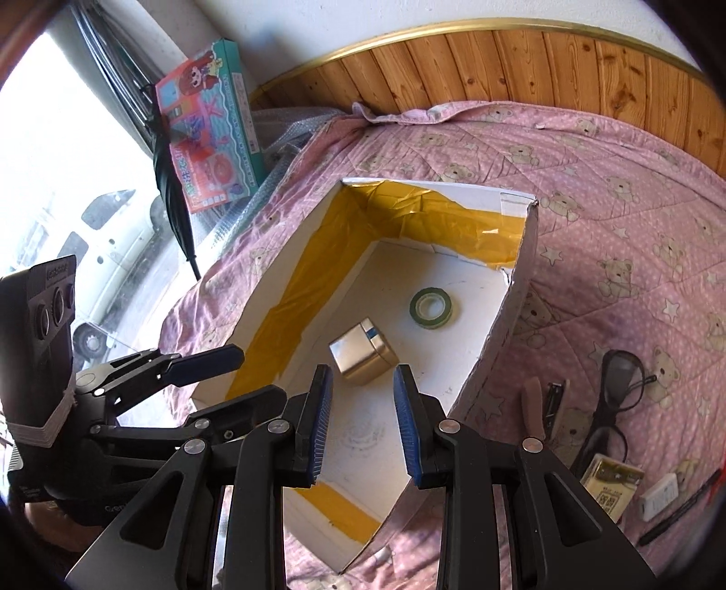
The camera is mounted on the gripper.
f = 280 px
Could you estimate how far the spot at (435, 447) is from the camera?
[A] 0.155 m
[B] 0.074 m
[B] 0.074 m

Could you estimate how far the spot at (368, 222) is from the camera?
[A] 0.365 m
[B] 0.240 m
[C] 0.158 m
[A] 0.365 m

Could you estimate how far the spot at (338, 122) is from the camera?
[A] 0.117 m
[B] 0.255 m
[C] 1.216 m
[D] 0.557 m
[D] 0.557 m

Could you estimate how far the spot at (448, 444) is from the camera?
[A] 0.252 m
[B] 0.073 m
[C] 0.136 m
[B] 0.073 m

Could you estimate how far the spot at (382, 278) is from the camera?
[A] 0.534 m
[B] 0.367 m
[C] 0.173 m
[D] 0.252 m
[B] 0.367 m

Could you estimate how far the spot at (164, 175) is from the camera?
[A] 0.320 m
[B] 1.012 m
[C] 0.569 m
[C] 0.569 m

